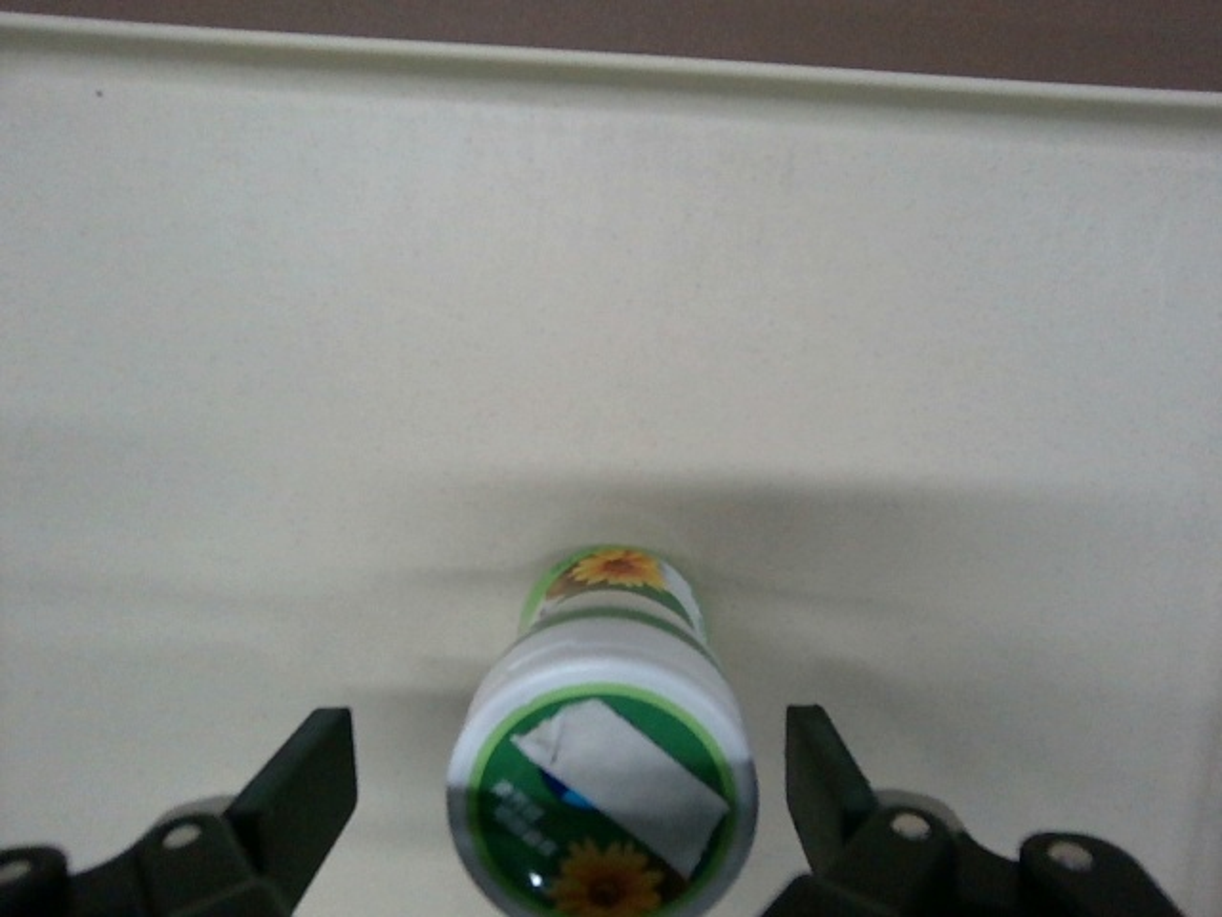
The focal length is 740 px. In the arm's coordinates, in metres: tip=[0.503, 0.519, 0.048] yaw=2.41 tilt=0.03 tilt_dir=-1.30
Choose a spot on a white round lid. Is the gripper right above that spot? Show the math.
White round lid: at (600, 767)
Where the gripper would land: (573, 712)
Offset right in the image ≈ 0.007 m
Offset up in the image ≈ 0.004 m
Image right, in the arm's axes = (cos(yaw), sin(yaw)) = (cos(2.41), sin(2.41)) = (-0.744, 0.668)
Image up, in the arm's axes = (-sin(yaw), cos(yaw)) = (-0.668, -0.744)
Move = offset right × image right + offset up × image up = 0.007 × (-0.744, 0.668) + 0.004 × (-0.668, -0.744) = (-0.008, 0.002) m
Target = tip + move = (0.503, 0.519) + (-0.008, 0.002) = (0.495, 0.521) m
Distance to move = √((-0.008)² + 0.002²) = 0.008 m
Lined up (within 0.02 m)? 0.008 < 0.02, so yes
